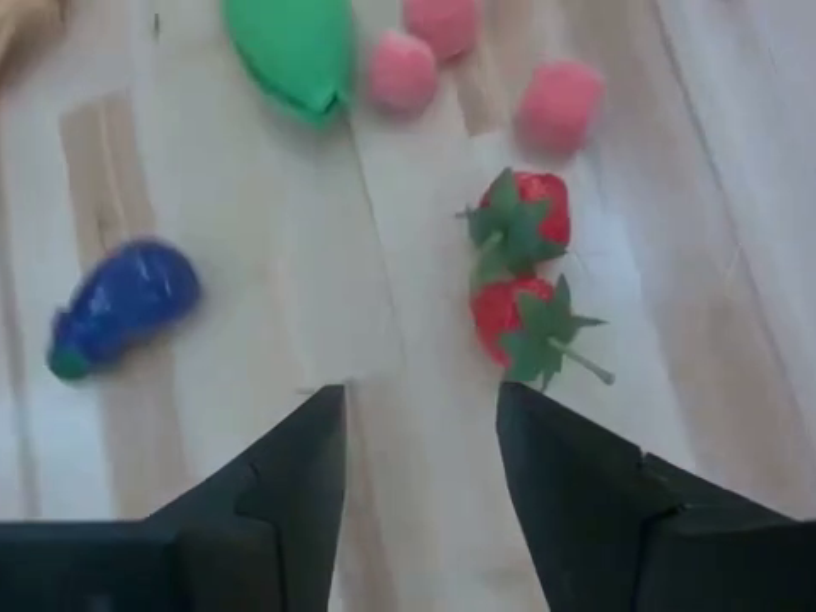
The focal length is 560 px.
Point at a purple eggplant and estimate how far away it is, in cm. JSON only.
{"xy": [124, 305], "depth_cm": 20.9}
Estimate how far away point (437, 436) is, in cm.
20.4
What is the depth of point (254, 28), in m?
0.199
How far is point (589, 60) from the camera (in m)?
0.207
